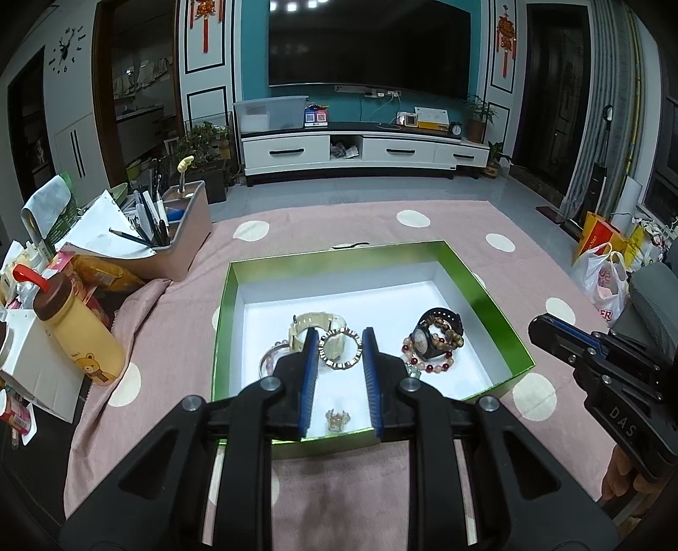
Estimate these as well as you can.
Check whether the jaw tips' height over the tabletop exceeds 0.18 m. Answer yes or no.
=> No.
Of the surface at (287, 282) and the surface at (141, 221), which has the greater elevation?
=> The surface at (141, 221).
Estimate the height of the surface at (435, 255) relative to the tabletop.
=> 0.049 m.
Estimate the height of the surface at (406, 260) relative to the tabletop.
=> 0.046 m.
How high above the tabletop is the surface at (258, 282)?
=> 0.039 m.
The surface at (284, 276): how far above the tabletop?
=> 0.043 m.
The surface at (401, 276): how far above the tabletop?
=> 0.019 m.
